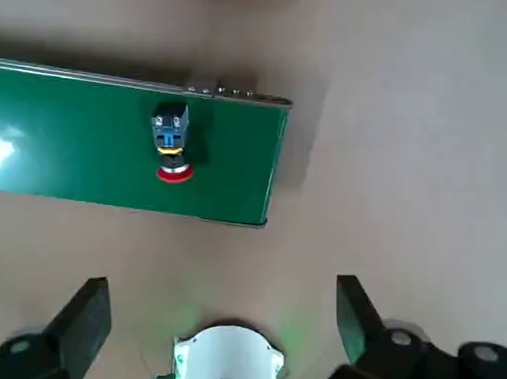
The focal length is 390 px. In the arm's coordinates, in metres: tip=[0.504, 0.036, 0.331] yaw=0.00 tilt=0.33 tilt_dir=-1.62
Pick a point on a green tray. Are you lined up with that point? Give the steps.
Green tray: at (13, 126)
Going straight down, the gripper lands at: (245, 69)
Offset right in the image: about -0.247 m
Offset up in the image: about -0.042 m
Image right, in the arm's axes = (cos(yaw), sin(yaw)) = (cos(0.00), sin(0.00)) = (1.000, 0.000)
Image up, in the arm's axes = (-sin(yaw), cos(yaw)) = (0.000, 1.000)
Move = offset right * image right + offset up * image up = -0.247 * (1.000, 0.000) + (-0.042) * (0.000, 1.000) = (-0.247, -0.042) m
New position = tip + move = (0.504, 0.036) + (-0.247, -0.042) = (0.257, -0.006) m
Length of the move = sqrt((-0.247)^2 + (-0.042)^2) = 0.251 m
Lined up (within 0.02 m)? 0.251 >= 0.02, so no
